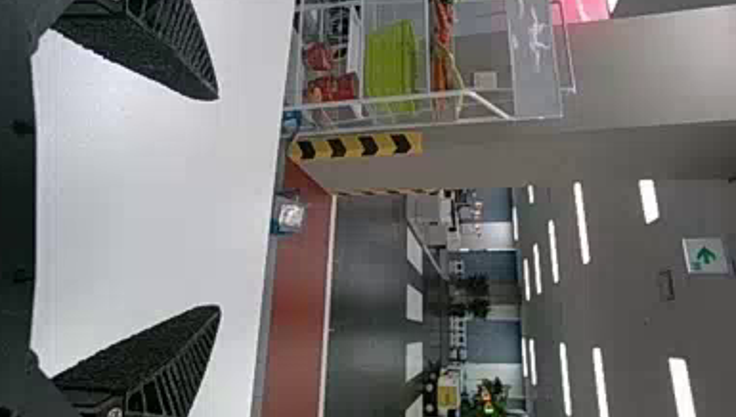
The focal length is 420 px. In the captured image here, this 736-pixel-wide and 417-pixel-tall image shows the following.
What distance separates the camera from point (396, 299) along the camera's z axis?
5709 mm

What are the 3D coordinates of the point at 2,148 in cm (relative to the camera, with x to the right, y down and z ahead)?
(-8.4, -1.4, 9.8)

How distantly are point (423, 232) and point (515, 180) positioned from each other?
18.171 feet

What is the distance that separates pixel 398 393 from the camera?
549.5 centimetres

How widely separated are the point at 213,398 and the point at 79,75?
31.5 cm

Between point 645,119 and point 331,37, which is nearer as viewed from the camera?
point 645,119

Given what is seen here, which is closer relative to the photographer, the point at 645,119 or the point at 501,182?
the point at 645,119

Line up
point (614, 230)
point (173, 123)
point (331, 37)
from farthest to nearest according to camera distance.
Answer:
point (614, 230), point (331, 37), point (173, 123)

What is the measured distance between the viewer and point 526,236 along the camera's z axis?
31.686ft

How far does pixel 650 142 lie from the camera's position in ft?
7.064

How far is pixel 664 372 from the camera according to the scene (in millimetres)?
3660

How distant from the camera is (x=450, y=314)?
1110.9 centimetres

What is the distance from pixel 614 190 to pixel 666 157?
274.3 centimetres

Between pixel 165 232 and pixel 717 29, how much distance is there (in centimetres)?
279.0

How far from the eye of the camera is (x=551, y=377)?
9.196 meters

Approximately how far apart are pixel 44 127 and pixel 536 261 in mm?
10339

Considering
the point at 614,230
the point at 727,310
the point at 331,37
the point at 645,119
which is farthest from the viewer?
the point at 614,230

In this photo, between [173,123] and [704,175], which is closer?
[173,123]

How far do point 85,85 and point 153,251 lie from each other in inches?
5.35

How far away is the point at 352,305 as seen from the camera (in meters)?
3.769

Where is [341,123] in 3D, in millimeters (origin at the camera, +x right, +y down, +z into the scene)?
(-136, -441, 2150)

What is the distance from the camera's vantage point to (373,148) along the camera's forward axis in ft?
7.788

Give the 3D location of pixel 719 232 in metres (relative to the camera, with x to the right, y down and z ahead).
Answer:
(2.411, 0.164, 2.732)
